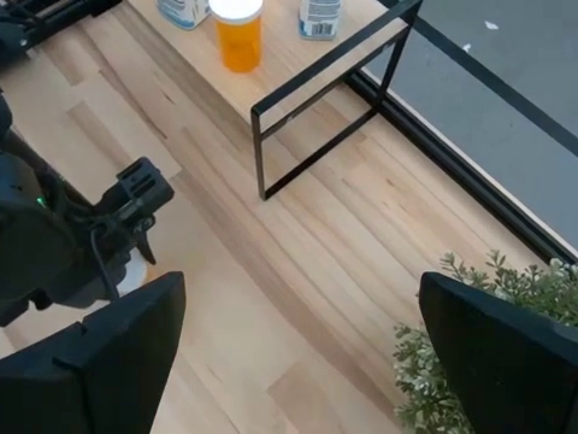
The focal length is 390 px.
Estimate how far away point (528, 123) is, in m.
1.51
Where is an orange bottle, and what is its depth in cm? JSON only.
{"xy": [245, 37], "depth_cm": 33.1}
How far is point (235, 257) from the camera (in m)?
0.46
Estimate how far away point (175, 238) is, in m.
0.47
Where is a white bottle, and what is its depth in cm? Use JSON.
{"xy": [312, 23], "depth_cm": 37.2}
